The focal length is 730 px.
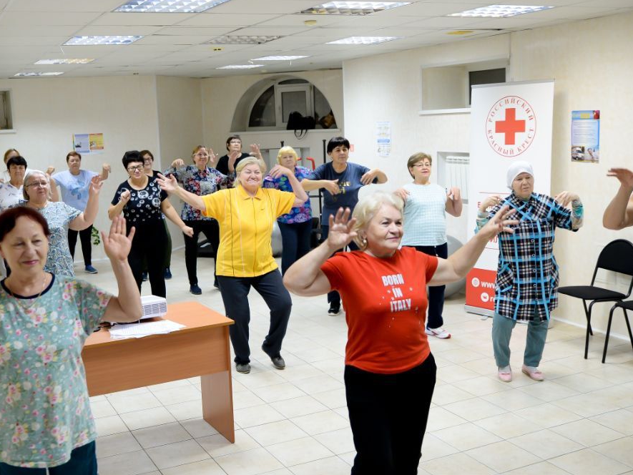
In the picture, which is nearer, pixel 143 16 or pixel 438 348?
pixel 143 16

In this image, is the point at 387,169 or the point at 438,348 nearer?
the point at 438,348

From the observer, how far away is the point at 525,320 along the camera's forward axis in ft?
16.7

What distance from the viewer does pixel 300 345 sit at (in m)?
6.32

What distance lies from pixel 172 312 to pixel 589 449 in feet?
8.37

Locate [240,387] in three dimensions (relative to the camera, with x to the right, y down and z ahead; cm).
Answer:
(-55, 109, 531)

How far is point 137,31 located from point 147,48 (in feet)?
4.38

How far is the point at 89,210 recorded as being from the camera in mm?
4517

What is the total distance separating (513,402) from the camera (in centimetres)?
497

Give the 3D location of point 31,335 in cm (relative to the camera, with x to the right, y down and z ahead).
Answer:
(-98, 34, 246)

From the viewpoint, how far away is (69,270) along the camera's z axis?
4862 mm

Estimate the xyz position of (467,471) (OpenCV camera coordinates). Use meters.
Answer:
(0.80, 1.25, 3.99)

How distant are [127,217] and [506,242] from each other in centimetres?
372

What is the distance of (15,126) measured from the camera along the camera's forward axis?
10.2m

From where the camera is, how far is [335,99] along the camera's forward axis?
11.9m

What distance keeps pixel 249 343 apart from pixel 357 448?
11.1 feet

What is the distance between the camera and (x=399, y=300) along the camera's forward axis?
2945mm

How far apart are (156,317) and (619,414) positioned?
117 inches

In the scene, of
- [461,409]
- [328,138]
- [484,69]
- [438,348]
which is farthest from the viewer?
[328,138]

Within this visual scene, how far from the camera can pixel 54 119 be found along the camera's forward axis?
10451 millimetres

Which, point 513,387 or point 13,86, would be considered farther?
point 13,86

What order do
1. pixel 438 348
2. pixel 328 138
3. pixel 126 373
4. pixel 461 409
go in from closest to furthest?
pixel 126 373
pixel 461 409
pixel 438 348
pixel 328 138

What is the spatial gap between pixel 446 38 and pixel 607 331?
354cm
